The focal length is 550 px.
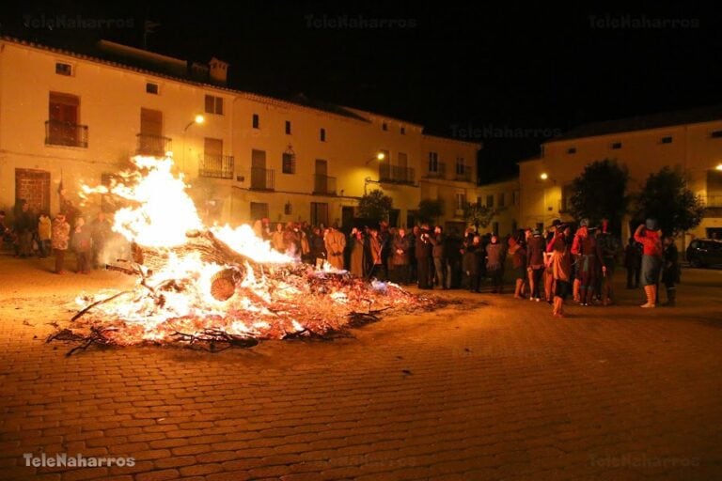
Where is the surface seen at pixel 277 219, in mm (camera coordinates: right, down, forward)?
(-5073, -1290, 33375)

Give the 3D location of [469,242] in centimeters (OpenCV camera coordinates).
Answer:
(293, 6, 1479)

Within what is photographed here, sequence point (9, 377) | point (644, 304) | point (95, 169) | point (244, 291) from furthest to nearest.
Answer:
point (95, 169)
point (644, 304)
point (244, 291)
point (9, 377)

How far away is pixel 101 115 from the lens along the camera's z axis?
25.6 meters

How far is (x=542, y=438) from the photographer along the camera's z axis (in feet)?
15.3

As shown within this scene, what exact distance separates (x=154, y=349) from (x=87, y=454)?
323 cm

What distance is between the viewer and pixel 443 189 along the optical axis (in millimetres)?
45562

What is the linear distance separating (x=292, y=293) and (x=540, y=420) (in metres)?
6.54

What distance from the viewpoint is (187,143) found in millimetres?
28891

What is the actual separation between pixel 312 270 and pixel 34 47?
18579mm

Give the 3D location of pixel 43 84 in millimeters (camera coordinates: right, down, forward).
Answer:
(-13695, -6756, 23625)

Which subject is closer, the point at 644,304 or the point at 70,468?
the point at 70,468

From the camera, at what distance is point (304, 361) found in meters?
7.02

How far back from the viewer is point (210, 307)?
345 inches

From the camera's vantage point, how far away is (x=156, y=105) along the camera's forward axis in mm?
27469

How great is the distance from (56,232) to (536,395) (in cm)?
1427

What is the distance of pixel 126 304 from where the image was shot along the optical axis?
29.9ft

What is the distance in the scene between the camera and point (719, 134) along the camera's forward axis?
35.1 m

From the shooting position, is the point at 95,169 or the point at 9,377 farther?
the point at 95,169

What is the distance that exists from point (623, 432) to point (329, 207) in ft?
106

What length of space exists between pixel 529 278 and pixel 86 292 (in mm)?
10187

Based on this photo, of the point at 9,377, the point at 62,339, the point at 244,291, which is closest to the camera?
the point at 9,377
